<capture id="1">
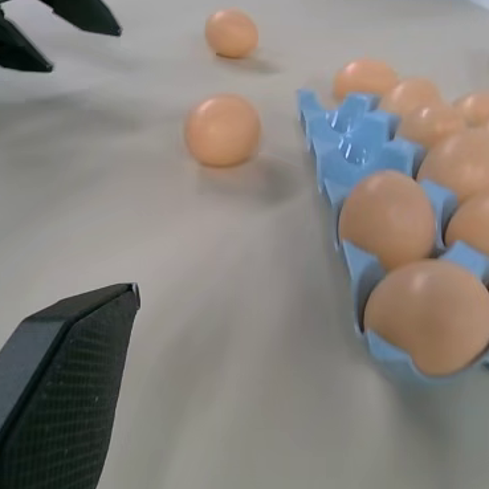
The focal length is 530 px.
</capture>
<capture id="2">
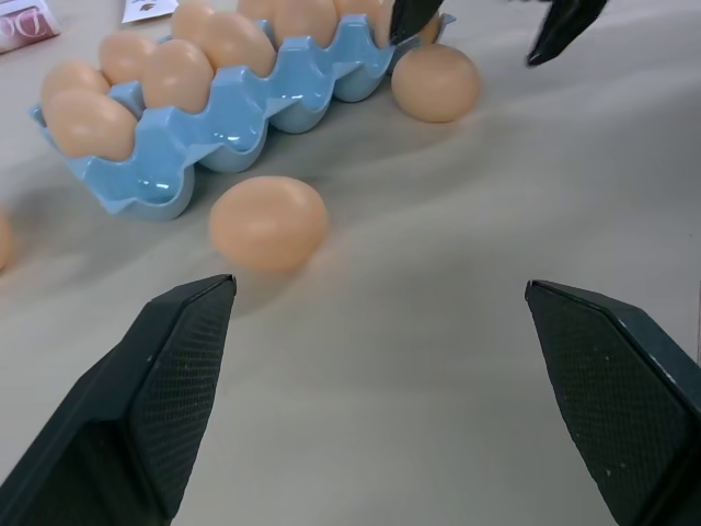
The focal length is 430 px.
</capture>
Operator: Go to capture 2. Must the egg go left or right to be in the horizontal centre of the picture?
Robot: right
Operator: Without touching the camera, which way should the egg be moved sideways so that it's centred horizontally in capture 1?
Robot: left
